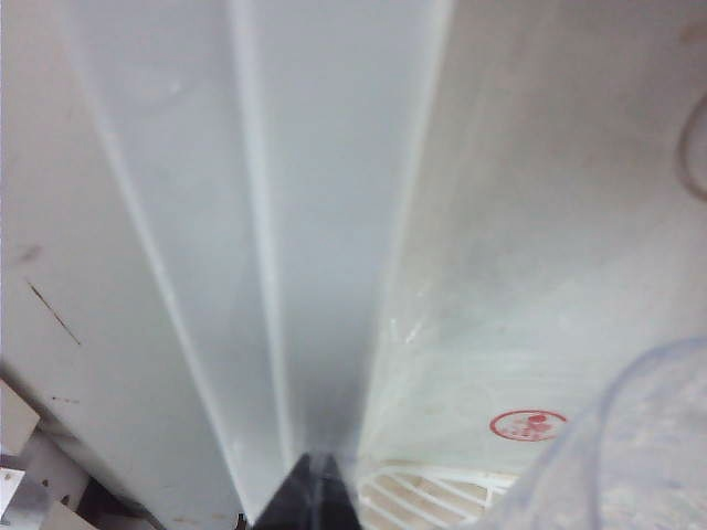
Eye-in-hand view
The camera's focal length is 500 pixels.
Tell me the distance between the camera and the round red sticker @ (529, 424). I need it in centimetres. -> Approx. 17.2 cm
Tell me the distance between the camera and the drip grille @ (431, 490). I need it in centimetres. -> Approx. 20.1 cm
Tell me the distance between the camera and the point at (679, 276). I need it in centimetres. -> Approx. 10.9 cm
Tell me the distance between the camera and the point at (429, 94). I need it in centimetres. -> Approx. 8.8 cm
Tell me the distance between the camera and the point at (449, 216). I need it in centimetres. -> Approx. 10.6 cm
